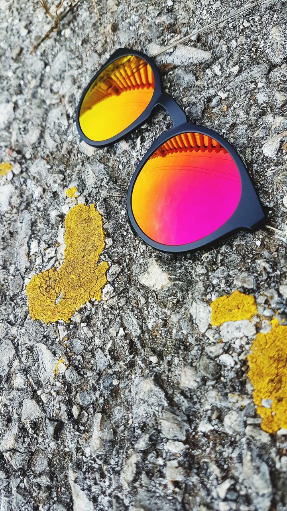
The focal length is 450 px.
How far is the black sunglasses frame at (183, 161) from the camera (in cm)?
18.2
